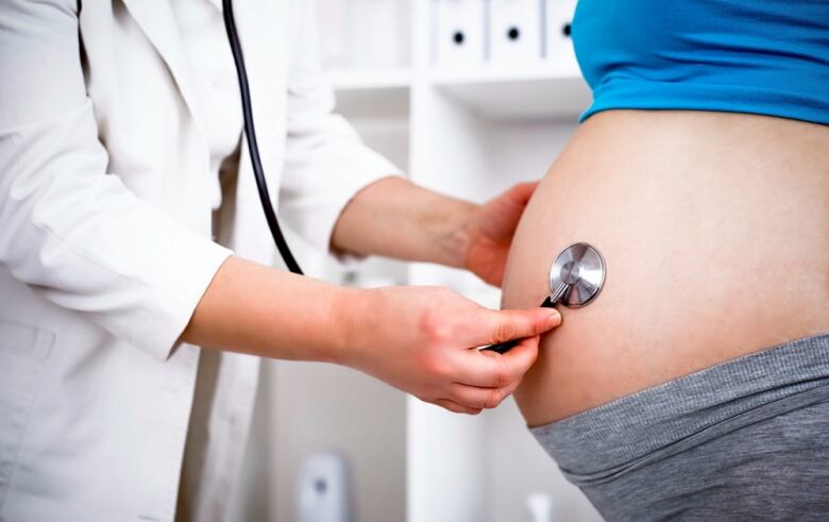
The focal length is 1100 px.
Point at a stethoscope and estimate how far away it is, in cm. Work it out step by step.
Location: (570, 283)
Edge pixels: (501, 352), (599, 253)
Apparent size = √((599 - 501)² + (352 - 253)²) = 139 px
Physical size ≈ 9.8 cm
Distance from the camera = focal length × physical size / apparent size = 1100 × 9.8 / 139 = 77.6 cm
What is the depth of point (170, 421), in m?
0.869
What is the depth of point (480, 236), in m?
1.009
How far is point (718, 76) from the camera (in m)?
0.774
